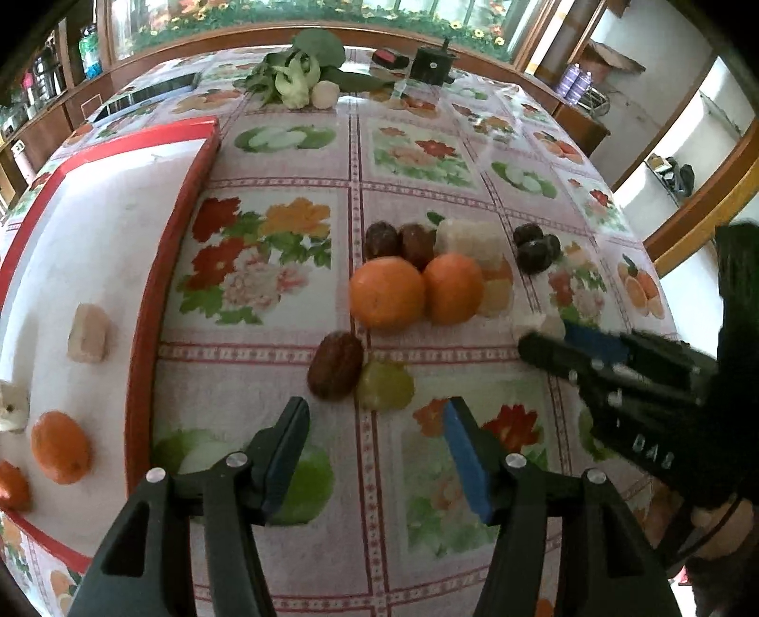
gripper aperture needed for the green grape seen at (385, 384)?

2.5 cm

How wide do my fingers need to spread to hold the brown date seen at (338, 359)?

2.1 cm

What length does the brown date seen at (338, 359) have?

3.0 cm

